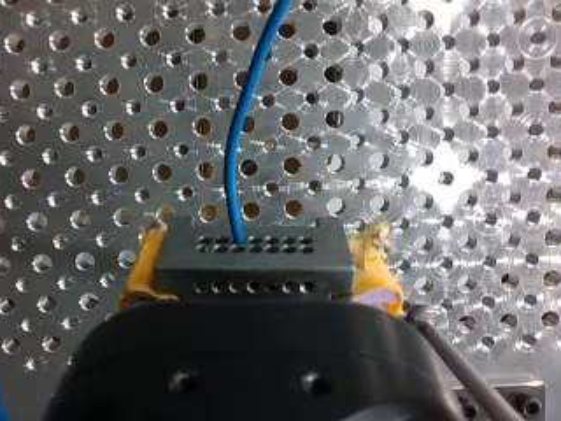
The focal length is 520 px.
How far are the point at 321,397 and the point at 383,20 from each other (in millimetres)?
207

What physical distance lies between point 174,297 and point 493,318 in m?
0.19

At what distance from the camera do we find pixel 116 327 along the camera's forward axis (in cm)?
8.2

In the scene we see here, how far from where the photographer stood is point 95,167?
0.24m

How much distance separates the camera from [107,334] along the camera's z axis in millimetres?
81

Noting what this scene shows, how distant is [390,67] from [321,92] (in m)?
0.03

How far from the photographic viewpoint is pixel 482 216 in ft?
0.83

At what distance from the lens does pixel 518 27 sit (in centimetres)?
24.5

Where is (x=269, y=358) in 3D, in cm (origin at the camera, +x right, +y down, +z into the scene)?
(-0.2, 2.1, 7.6)

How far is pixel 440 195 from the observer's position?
0.25 m

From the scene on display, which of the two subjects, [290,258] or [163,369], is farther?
[290,258]

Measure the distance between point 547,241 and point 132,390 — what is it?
0.24 m

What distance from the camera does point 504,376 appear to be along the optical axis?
0.861ft

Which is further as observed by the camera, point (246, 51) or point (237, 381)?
point (246, 51)

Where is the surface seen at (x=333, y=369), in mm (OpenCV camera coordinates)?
(8, 22, 75)

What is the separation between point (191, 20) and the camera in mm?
235

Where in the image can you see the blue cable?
(235, 130)

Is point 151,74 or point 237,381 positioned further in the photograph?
point 151,74
